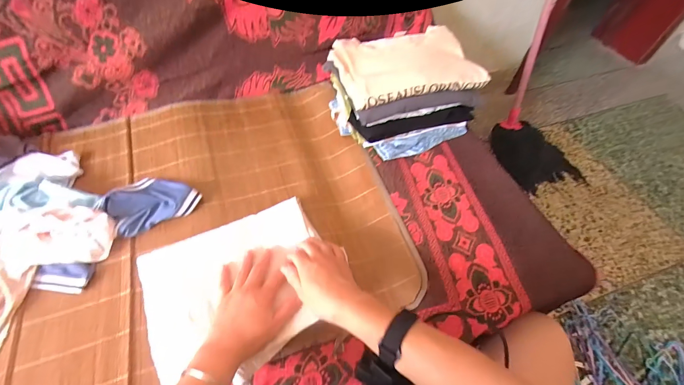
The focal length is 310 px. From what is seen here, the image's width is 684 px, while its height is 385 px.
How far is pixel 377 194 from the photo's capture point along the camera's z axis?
622 millimetres

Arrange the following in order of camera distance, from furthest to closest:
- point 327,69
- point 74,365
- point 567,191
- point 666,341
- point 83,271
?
point 567,191 → point 666,341 → point 327,69 → point 83,271 → point 74,365

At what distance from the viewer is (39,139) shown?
674 millimetres

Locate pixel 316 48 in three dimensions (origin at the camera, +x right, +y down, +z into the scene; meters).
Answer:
(-0.061, -0.346, 0.742)

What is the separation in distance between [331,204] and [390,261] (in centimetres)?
16.1

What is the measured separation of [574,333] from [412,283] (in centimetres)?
71.2

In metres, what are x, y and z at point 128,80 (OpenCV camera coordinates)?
(-0.456, -0.240, 0.659)

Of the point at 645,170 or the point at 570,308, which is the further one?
the point at 645,170

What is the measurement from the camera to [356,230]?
1.955ft

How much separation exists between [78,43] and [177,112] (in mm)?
200

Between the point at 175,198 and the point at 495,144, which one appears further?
the point at 495,144

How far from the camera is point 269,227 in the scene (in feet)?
1.842

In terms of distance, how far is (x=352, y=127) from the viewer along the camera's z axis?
65.9 centimetres

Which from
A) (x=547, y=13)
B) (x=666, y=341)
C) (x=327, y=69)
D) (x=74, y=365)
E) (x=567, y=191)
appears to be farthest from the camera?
(x=567, y=191)

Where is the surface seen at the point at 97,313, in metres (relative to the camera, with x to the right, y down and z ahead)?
(-0.382, 0.189, 0.481)

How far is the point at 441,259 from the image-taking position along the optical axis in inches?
20.78

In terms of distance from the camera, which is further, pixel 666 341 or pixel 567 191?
pixel 567 191

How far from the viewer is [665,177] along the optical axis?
1330 mm

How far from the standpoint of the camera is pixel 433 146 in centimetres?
66.0

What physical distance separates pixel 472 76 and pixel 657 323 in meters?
1.016

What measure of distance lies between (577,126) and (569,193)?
47.9cm

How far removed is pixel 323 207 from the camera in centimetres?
61.8

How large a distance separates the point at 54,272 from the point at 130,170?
0.218 meters
